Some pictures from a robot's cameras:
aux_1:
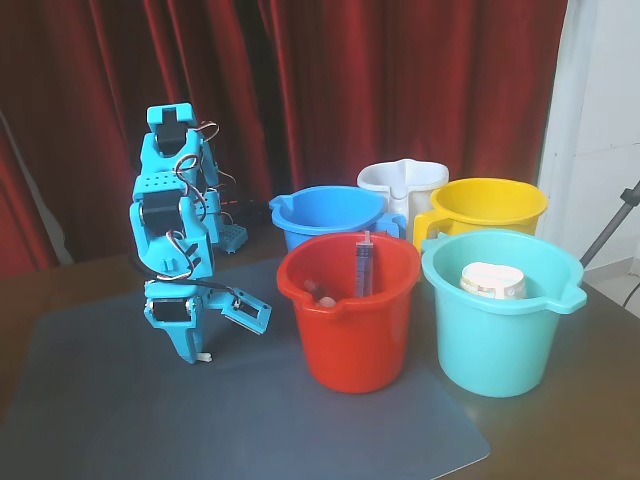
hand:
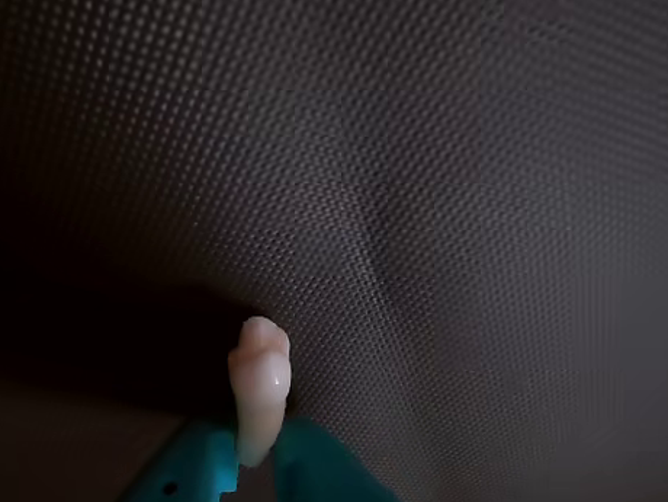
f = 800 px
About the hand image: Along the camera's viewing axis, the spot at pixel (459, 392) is thirteen centimetres out.
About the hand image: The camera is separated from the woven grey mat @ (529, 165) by ten centimetres.
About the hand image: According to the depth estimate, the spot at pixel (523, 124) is ten centimetres from the camera.
